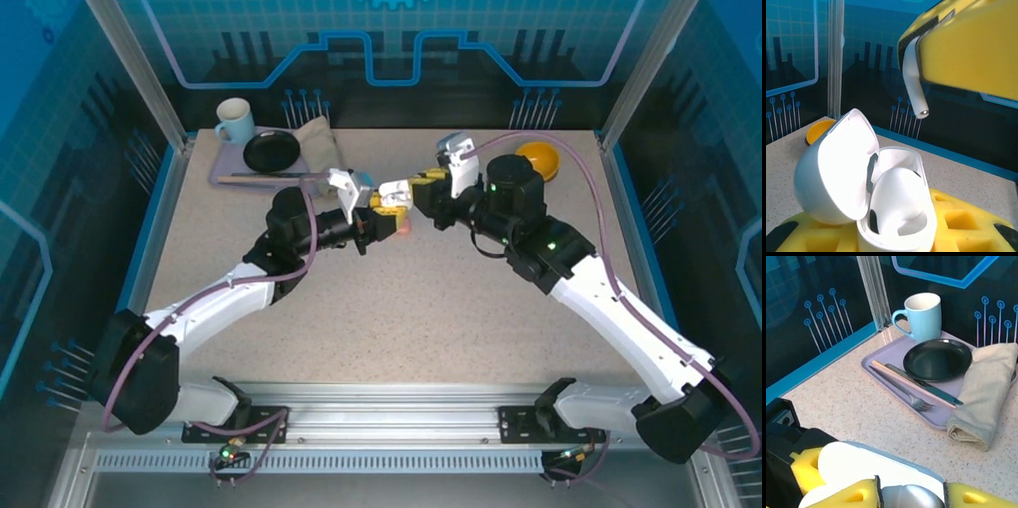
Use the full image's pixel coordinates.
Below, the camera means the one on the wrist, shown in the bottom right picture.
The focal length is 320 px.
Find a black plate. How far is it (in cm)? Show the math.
Location: (937, 359)
Edge pixels: (903, 360), (971, 360)
Apparent span = 971 - 903 = 68 px
Physical span ≈ 14.8 cm
Depth = focal length × physical span / apparent span = 320 × 14.8 / 68 = 69.6 cm
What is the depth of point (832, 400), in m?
0.68
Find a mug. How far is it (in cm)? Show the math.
Location: (919, 315)
Edge pixels: (916, 294), (916, 340)
Apparent span = 340 - 294 = 46 px
Physical span ≈ 10.9 cm
Depth = focal length × physical span / apparent span = 320 × 10.9 / 46 = 75.8 cm
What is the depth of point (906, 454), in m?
0.55
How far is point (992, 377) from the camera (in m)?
0.61
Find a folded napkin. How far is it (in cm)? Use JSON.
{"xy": [982, 390], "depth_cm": 59.6}
